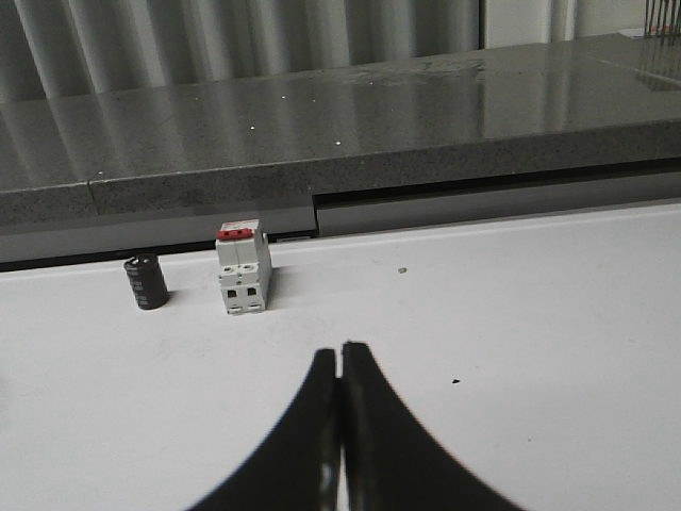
Question: What's the depth to the black cylinder in mm?
Answer: roughly 481mm

Question: Okay, and how long is the black cylinder in mm?
Answer: roughly 51mm

